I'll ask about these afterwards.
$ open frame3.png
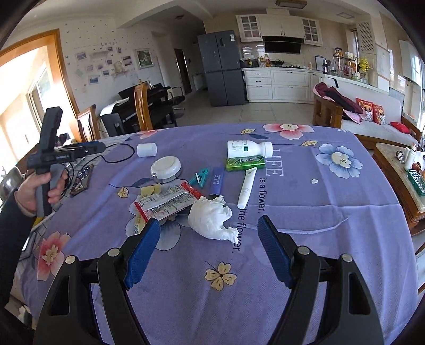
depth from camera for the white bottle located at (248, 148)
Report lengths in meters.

0.33 m.

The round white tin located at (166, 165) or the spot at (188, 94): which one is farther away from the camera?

The spot at (188, 94).

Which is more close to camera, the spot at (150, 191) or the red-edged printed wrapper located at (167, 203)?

The red-edged printed wrapper located at (167, 203).

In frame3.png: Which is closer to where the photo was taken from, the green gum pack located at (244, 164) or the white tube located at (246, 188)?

The white tube.

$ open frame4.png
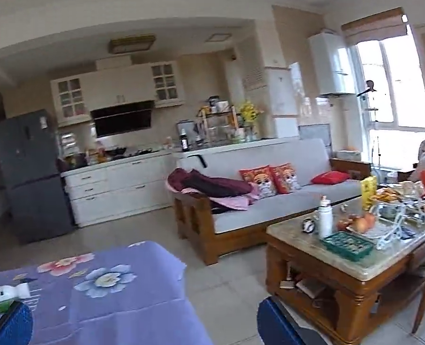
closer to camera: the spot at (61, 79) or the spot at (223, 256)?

The spot at (223, 256).

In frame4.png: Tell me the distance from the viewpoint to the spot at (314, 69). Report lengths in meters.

3.60 m.

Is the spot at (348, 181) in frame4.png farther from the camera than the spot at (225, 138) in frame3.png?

Yes.

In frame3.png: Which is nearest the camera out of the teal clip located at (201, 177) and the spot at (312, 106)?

The teal clip located at (201, 177).

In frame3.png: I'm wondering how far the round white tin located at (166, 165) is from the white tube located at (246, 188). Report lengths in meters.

0.18 m.

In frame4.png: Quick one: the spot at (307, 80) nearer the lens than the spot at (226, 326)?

No.

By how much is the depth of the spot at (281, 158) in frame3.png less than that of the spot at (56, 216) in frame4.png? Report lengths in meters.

3.04 m.

